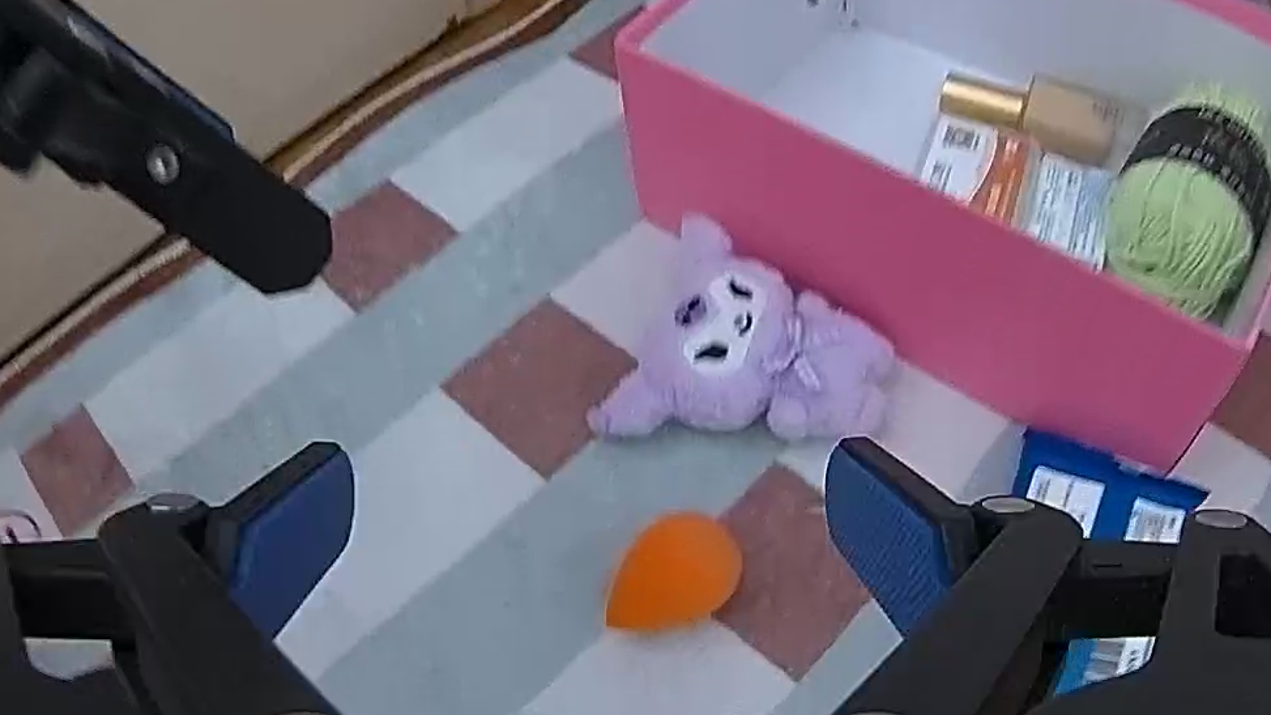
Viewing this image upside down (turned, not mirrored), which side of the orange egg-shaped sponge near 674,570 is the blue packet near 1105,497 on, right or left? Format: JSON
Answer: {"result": "left"}
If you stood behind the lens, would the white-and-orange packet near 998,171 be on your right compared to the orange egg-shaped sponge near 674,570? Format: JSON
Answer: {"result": "yes"}
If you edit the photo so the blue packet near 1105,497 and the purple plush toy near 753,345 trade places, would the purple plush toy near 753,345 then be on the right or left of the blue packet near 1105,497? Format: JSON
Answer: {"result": "right"}
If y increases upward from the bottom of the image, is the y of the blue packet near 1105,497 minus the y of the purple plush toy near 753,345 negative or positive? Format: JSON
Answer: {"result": "negative"}
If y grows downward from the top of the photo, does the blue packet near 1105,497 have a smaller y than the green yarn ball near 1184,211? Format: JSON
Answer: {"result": "no"}
